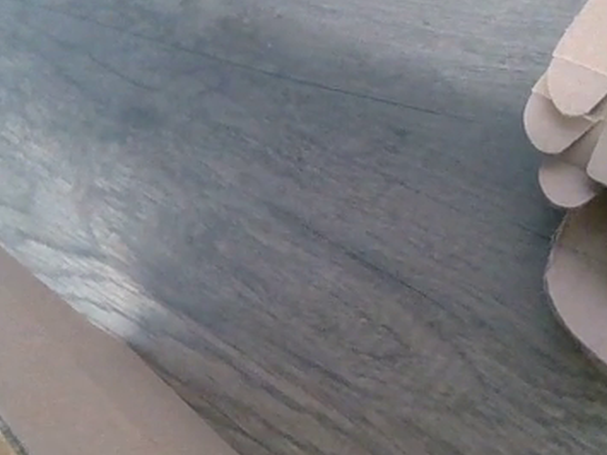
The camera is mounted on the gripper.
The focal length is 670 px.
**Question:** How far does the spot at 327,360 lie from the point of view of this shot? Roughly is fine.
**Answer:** 0.28 meters.

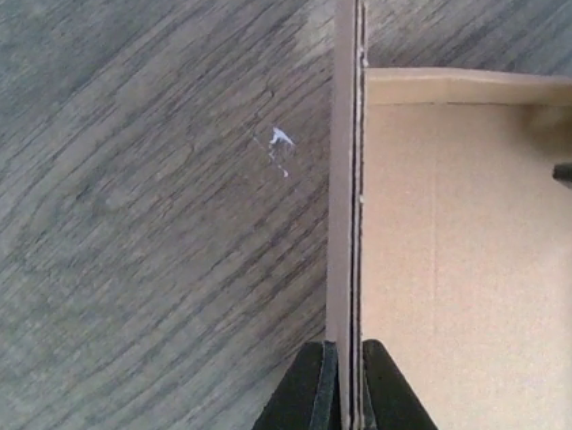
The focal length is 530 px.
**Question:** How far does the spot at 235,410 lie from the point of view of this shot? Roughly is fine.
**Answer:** 0.26 meters.

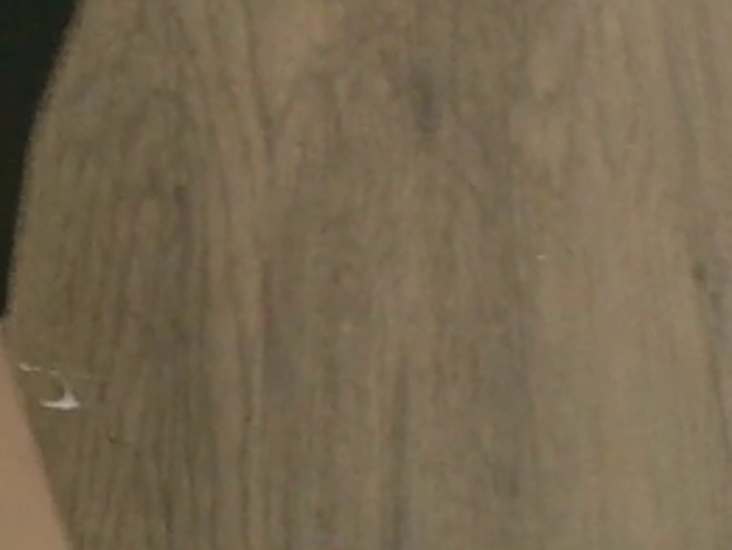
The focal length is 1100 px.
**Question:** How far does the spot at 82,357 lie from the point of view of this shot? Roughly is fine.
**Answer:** 0.37 meters.

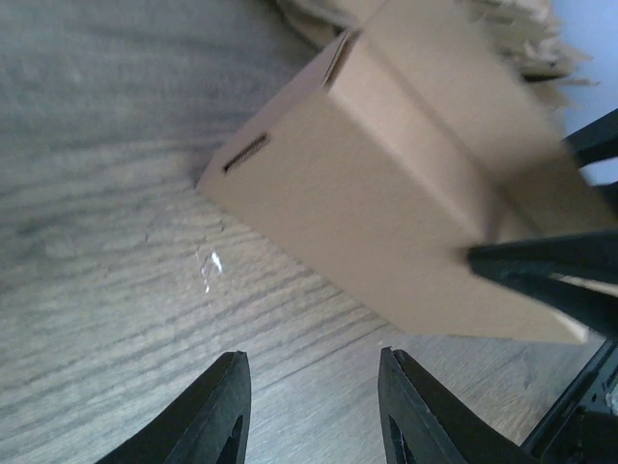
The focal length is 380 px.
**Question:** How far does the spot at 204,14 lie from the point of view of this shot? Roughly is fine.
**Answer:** 0.25 meters.

